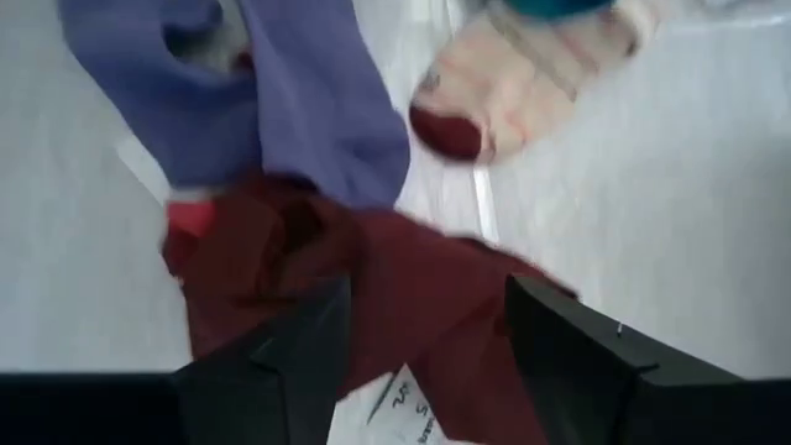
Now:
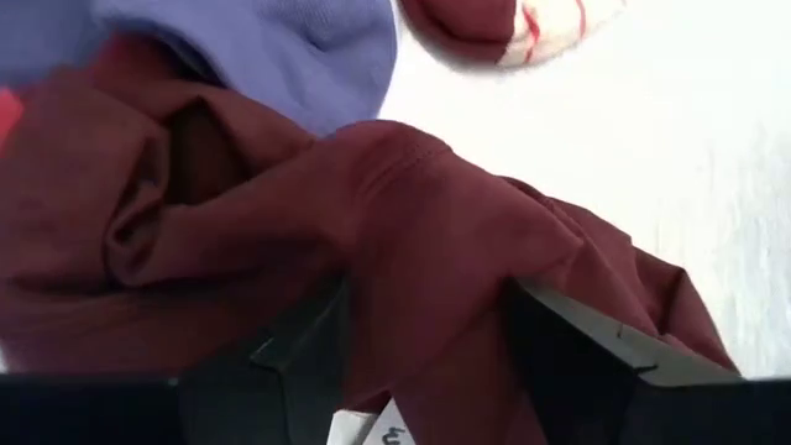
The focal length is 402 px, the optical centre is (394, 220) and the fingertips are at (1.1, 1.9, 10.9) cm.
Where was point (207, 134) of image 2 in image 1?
[303, 214]
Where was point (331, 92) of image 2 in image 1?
[371, 184]
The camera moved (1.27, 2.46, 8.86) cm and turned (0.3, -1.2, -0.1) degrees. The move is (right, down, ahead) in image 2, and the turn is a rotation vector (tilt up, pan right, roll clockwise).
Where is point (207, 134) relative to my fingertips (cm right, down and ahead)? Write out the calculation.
Same point in image 1: (303, 214)
Lens distortion: small
Corrected for the turn = (303, 214) rotated by (-0.3, 1.2, 0.1) degrees = (312, 216)
Disparity in x = 312 - 207 = 105 px
Pixels from centre = 312 - 394 = -82 px
Depth = (focal length × move right - pixels from centre × move ahead) / disparity = (402 × 1.27 - (-82) × 8.86) / 105 = (510.54 - (-726.52)) / 105 = 1237.06 / 105 = 11.8 cm
Right of the camera = (x - centre x) × depth / focal length = (207 - 394) × 11.8 / 402 = -5.5 cm
Down from the camera = (y - centre y) × depth / focal length = (134 - 220) × 11.8 / 402 = -2.5 cm
Offset = (right, down, depth) - fingertips = (-5.5, -2.5, 11.8) - (1.1, 1.9, 10.9) = (-6.6, -4.4, 0.9) cm
If I closed now, would that point be between the fingertips? no
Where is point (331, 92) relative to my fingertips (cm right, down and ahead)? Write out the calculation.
Same point in image 1: (371, 184)
Lens distortion: small
Corrected for the turn = (371, 184) rotated by (-0.3, 1.2, 0.1) degrees = (380, 186)
Disparity in y = 186 - 92 = 94 px
Pixels from centre = 186 - 220 = -34 px
Depth = (focal length × move down - pixels from centre × move ahead) / disparity = (402 × 2.46 - (-34) × 8.86) / 94 = (988.92 - (-301.24)) / 94 = 1290.16 / 94 = 13.7 cm
Right of the camera = (x - centre x) × depth / focal length = (331 - 394) × 13.7 / 402 = -2.1 cm
Down from the camera = (y - centre y) × depth / focal length = (92 - 220) × 13.7 / 402 = -4.4 cm
Offset = (right, down, depth) - fingertips = (-2.1, -4.4, 13.7) - (1.1, 1.9, 10.9) = (-3.2, -6.3, 2.8) cm
If I closed now, would that point be between the fingertips? no
